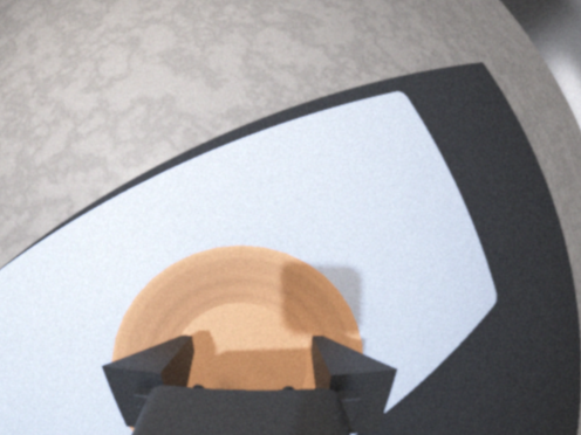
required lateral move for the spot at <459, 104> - right
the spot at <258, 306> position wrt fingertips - right: 2 millimetres / up: 1 millimetre / forward: 45 millimetres
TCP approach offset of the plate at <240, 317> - 39 millimetres
